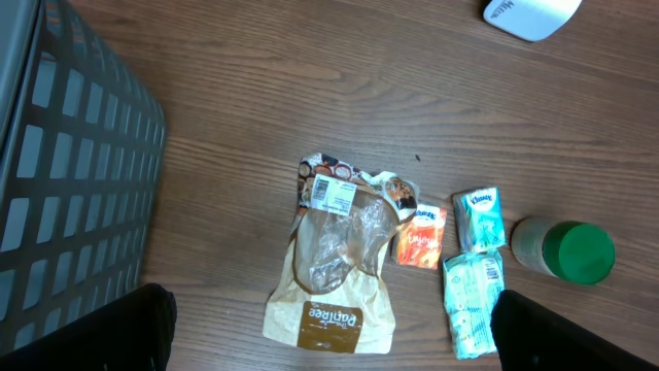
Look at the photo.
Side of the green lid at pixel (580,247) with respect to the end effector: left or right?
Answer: right
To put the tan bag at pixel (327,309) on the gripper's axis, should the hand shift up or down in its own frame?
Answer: down
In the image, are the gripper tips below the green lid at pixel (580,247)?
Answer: yes
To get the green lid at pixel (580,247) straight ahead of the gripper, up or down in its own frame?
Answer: down
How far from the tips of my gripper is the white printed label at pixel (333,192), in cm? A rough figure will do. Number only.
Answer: 28
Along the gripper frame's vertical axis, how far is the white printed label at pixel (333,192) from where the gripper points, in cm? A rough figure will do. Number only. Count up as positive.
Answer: -10
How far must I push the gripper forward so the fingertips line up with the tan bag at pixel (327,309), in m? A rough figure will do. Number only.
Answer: 0.21
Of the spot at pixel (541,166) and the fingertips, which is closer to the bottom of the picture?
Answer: the fingertips
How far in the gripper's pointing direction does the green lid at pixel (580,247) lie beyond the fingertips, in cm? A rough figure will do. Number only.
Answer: 22
